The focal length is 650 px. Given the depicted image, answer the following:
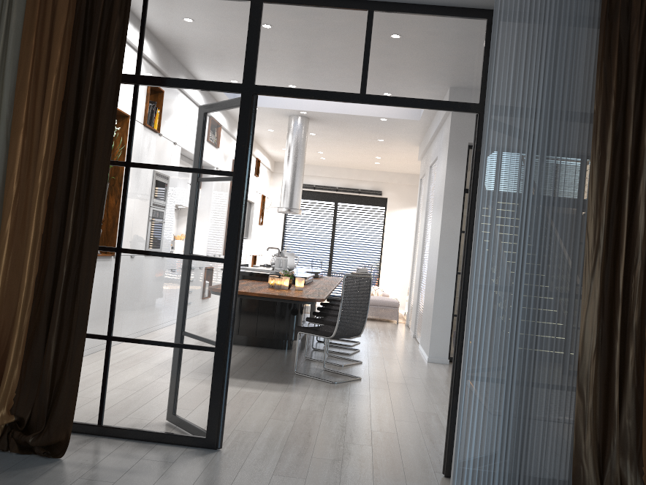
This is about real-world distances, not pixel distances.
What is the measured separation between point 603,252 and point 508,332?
24.9 inches

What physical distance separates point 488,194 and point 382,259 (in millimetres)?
12801

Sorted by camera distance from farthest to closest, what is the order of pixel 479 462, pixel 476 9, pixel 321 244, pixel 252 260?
pixel 321 244
pixel 252 260
pixel 476 9
pixel 479 462

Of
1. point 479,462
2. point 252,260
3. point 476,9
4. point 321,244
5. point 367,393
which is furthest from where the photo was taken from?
point 321,244

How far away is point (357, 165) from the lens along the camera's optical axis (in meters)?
15.7

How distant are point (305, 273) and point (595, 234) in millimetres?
5852

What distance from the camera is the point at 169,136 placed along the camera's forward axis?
12.6 feet

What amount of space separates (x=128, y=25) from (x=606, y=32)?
2707 millimetres

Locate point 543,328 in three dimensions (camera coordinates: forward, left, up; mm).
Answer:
(3446, -1172, -454)

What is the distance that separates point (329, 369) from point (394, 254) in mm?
9704

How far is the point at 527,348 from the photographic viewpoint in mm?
3426

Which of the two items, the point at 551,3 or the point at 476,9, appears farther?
the point at 476,9

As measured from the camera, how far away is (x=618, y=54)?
338cm

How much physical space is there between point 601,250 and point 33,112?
315 cm

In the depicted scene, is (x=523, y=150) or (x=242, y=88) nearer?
(x=523, y=150)

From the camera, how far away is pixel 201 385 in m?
3.81

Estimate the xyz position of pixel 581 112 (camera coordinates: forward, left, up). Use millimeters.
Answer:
(3461, -1386, 698)

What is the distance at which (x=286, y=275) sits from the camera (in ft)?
21.6

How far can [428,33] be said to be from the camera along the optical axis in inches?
148

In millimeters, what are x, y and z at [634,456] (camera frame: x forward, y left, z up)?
(3305, -1587, -1086)

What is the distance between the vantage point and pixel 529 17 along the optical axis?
137 inches

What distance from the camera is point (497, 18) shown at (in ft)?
11.4

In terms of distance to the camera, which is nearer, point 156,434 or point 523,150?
point 523,150
